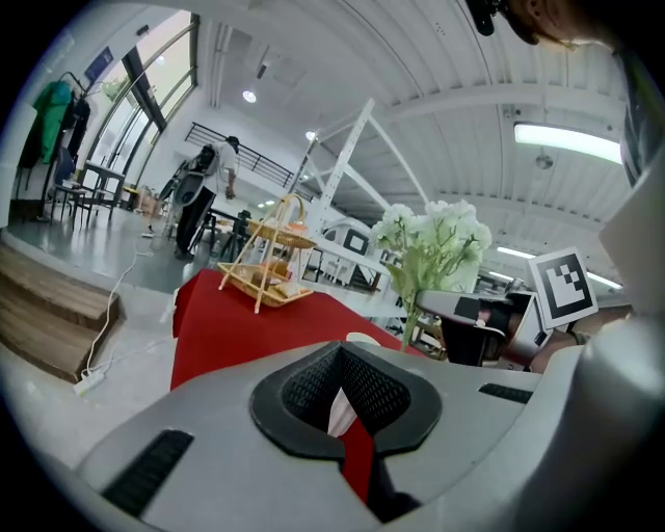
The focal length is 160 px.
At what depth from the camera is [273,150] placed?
4.796 meters

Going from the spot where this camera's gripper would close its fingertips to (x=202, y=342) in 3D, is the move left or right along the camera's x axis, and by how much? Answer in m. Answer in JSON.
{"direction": "left", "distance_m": 0.224}

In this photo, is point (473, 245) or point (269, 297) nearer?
point (473, 245)

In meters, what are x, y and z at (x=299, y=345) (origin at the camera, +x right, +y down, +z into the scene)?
(-0.077, 0.164, 0.296)

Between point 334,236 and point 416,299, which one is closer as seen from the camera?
point 416,299

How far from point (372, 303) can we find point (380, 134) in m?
1.515

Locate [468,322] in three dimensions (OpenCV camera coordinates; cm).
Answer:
(12.7, 5.6, 12.3)

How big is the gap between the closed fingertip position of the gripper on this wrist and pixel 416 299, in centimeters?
11.2

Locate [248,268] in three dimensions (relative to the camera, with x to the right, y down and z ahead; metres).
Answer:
(-0.332, 0.012, 0.543)

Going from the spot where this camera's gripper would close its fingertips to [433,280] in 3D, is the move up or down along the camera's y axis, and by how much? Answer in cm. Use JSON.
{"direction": "up", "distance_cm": 3.5}

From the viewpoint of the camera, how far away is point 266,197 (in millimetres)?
5367

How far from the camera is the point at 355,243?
3.665 feet

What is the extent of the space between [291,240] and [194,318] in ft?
0.931

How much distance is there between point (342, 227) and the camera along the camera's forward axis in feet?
3.457

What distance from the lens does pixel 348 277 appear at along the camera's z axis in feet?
14.855

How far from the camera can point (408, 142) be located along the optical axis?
1.773m

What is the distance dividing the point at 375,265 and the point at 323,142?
3.671 feet

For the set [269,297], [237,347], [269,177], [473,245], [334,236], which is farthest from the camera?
[269,177]

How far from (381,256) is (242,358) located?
4.102 feet

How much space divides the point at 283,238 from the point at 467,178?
2948mm

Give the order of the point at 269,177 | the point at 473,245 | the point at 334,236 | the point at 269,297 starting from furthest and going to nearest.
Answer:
the point at 269,177, the point at 334,236, the point at 269,297, the point at 473,245

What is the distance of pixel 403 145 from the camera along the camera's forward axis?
1.757 m

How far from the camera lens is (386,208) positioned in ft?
3.388

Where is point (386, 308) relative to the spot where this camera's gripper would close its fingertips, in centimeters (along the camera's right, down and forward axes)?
(53.6, 43.1, 159.1)

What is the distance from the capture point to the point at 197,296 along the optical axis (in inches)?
11.83

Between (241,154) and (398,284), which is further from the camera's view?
(241,154)

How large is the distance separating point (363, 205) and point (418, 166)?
1747 millimetres
